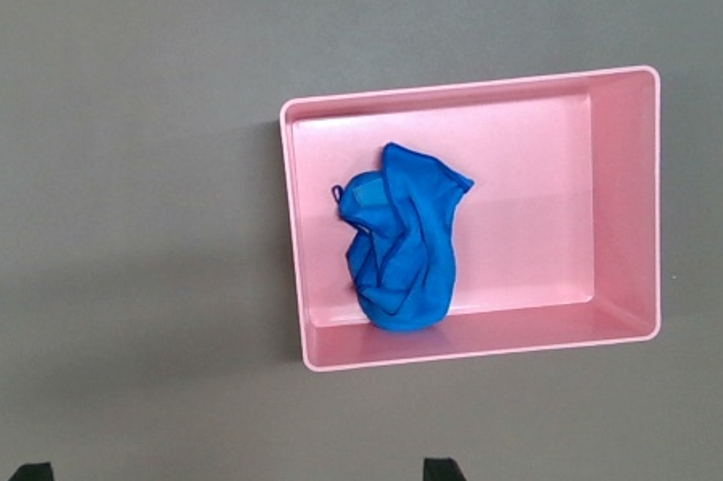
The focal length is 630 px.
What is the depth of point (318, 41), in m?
0.608
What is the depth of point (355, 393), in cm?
67.1
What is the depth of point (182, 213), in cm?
63.9
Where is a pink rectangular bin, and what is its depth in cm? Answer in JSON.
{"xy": [557, 219], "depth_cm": 63.9}
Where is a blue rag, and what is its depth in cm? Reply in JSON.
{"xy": [400, 206], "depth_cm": 61.4}
